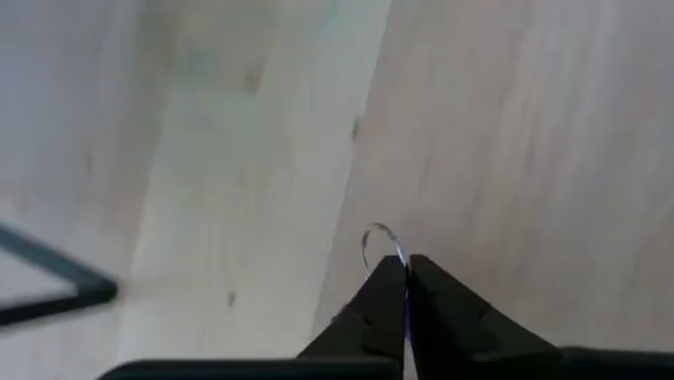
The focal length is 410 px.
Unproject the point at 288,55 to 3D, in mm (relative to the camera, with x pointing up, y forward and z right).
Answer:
(53, 162, -19)

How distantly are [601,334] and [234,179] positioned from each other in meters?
0.142

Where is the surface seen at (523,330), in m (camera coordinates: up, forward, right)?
(-0.023, 0.063, 0.030)

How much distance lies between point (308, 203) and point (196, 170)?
0.055 metres

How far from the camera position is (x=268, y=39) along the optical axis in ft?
0.545

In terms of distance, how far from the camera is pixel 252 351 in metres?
0.166

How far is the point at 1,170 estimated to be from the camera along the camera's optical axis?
0.230 metres

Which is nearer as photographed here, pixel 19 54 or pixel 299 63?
pixel 299 63

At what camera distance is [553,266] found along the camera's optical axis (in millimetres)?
123

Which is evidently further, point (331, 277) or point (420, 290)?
point (331, 277)

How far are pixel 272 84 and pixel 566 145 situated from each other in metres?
0.110

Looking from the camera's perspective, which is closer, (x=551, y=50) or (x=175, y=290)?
(x=551, y=50)

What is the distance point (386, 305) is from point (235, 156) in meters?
0.114

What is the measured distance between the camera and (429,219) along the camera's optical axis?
13.9 centimetres

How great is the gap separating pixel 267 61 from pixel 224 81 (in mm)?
22

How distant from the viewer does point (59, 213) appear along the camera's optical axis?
0.211 meters

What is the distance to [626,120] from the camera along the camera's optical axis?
11.6 cm

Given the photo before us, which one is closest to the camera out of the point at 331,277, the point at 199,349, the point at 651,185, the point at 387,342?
the point at 387,342

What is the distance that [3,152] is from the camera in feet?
0.755

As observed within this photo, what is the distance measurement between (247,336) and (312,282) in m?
0.038

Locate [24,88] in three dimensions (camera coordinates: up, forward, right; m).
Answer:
(0.053, 0.224, -0.165)

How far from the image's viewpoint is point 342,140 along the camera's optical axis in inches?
6.00

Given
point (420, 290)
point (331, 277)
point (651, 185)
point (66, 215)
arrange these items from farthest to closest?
point (66, 215) → point (331, 277) → point (651, 185) → point (420, 290)
